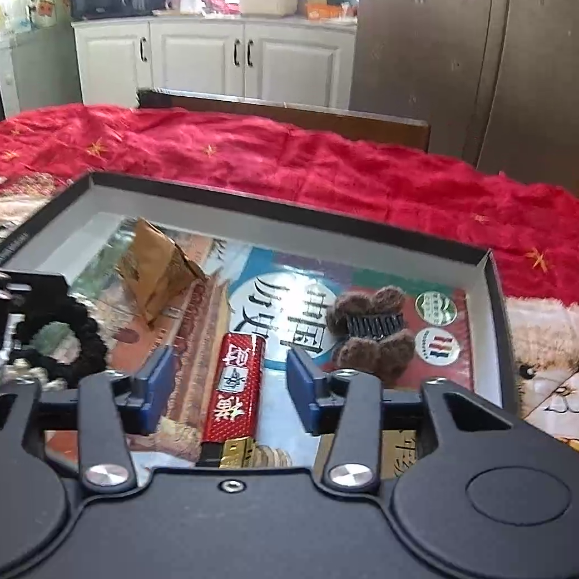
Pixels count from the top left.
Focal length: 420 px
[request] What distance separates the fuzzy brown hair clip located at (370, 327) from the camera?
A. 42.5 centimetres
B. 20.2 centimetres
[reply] B.
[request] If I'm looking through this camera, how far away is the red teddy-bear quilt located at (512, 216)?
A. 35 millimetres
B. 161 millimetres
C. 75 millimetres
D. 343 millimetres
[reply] D.
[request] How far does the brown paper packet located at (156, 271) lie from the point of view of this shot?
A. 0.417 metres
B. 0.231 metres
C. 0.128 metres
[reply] B.
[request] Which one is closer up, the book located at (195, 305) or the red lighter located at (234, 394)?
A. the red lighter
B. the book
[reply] A.
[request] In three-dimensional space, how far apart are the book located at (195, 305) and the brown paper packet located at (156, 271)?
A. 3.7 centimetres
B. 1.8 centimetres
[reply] A.
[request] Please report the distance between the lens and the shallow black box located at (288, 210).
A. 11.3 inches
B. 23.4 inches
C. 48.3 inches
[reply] A.
